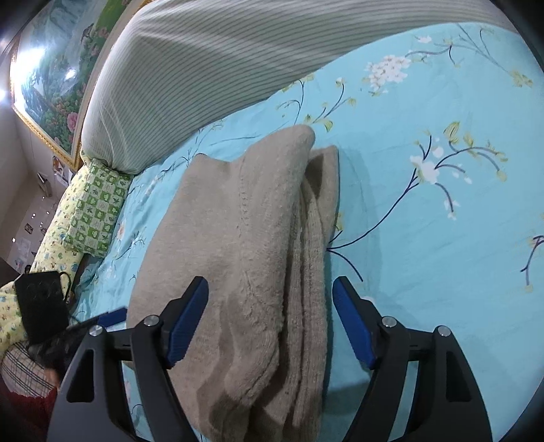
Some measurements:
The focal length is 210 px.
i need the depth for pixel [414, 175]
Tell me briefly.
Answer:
It's about 0.138m away.
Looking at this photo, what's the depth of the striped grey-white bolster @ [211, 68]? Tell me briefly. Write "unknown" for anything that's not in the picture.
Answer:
Estimated at 0.328m.
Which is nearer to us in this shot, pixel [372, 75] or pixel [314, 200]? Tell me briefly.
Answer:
The nearer one is pixel [314, 200].
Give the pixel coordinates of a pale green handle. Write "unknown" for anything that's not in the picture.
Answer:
unknown
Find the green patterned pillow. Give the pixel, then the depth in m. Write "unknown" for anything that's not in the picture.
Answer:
[95, 211], 0.604m
